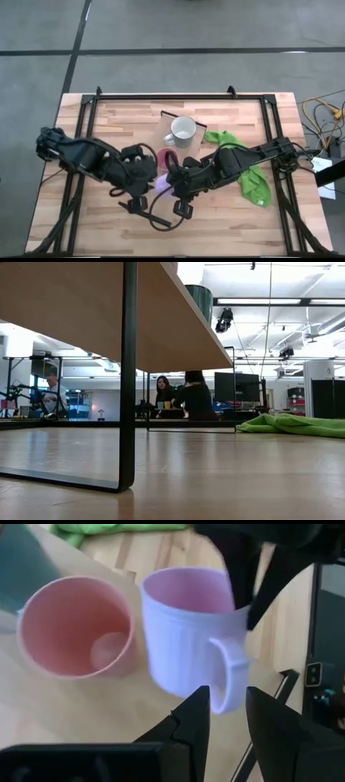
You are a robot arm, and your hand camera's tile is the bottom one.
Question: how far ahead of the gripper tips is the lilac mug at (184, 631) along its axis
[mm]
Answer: 50 mm forward.

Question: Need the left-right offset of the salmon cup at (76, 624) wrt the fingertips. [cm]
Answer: Best guess: 13.4 cm to the left.

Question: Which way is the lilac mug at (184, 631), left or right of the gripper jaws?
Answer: Pretty sure it's left.

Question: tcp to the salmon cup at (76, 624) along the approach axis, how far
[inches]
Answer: About 4.6 in.

